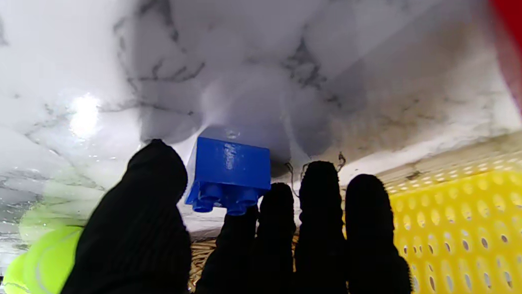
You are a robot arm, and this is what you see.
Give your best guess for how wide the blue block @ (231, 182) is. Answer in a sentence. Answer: The physical width of the blue block @ (231, 182) comes out to 0.031 m.
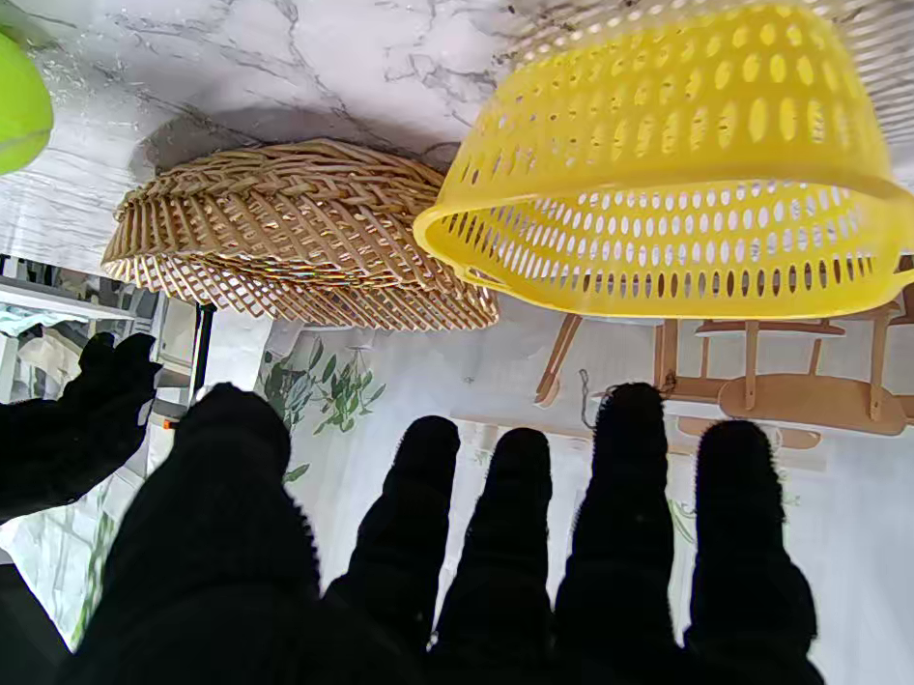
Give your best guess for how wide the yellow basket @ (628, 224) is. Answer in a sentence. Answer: The physical width of the yellow basket @ (628, 224) comes out to 0.138 m.
